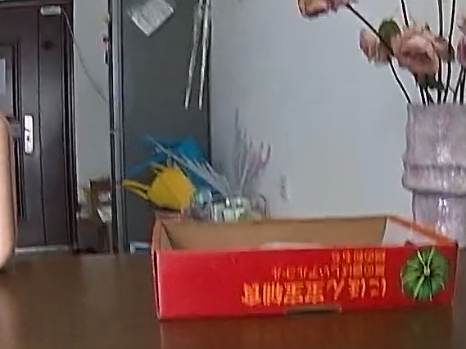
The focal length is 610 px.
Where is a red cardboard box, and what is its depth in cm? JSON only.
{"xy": [342, 262], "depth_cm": 61.1}
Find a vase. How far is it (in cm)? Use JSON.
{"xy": [442, 155], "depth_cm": 91.4}
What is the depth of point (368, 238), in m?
0.84
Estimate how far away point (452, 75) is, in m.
0.91
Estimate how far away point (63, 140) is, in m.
4.83
